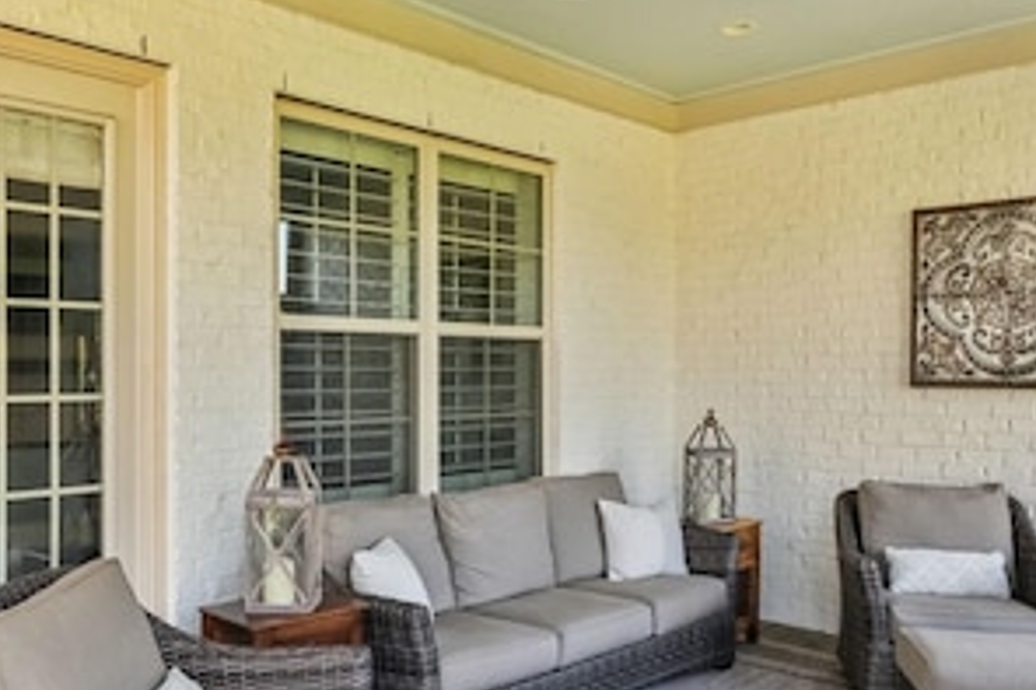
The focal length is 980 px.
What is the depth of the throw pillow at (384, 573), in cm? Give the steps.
Edge pixels: (348, 583), (425, 583)
Real span ≈ 28.4 cm
Span in the image = 425 - 348 = 77 px
Depth = focal length · real span / span in the image = 980 · 28.4 / 77 = 361.5 cm
